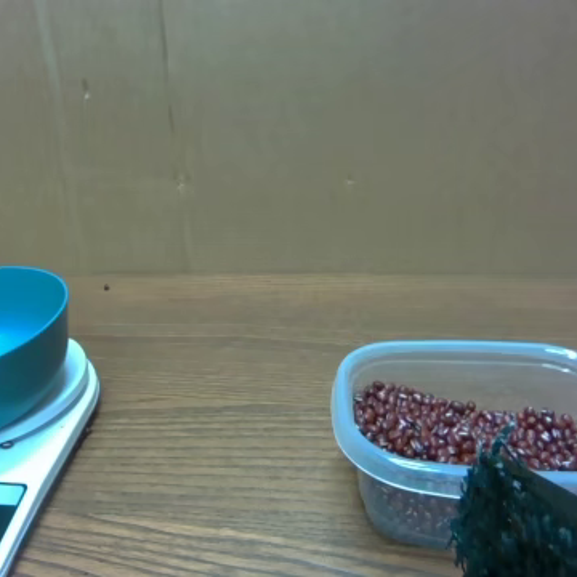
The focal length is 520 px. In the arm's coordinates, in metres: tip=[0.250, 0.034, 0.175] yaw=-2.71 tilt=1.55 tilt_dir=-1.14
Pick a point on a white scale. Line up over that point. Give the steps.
White scale: at (15, 462)
Going straight down, the gripper lands: below the picture
Error right in the picture ~ -0.143 m
Error up in the picture ~ 0.184 m
Picture right, in the arm's axes = (cos(yaw), sin(yaw)) = (cos(-2.71), sin(-2.71)) = (-0.908, -0.418)
Picture up, in the arm's axes = (-sin(yaw), cos(yaw)) = (0.418, -0.908)
Move = error right * picture right + error up * picture up = -0.143 * (-0.908, -0.418) + 0.184 * (0.418, -0.908) = (0.207, -0.107) m
New position = tip + move = (0.250, 0.034) + (0.207, -0.107) = (0.457, -0.073) m
Distance to move = sqrt(0.207**2 + (-0.107)**2) = 0.233 m
Lined up to begin with (within 0.02 m)? 0.233 >= 0.02, so no
